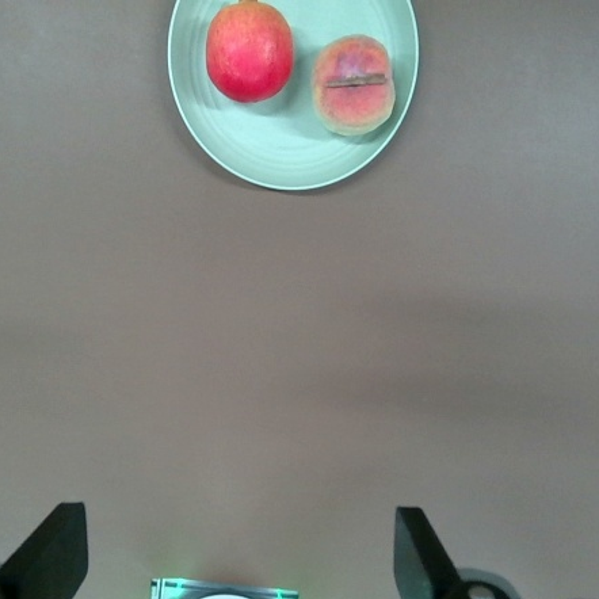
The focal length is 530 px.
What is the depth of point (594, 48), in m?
0.493
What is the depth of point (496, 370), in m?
0.595
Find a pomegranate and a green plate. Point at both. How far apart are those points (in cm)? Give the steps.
Pomegranate: at (251, 46), depth ≈ 42.6 cm
Green plate: at (271, 141), depth ≈ 51.0 cm
Gap across the image ≈ 5.1 cm
Depth gap = 51.0 − 42.6 = 8.4 cm
Straight-line distance = √(gap across the image² + depth gap²) = √(5.1² + 8.4²) = 9.8 cm
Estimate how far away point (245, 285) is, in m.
0.558
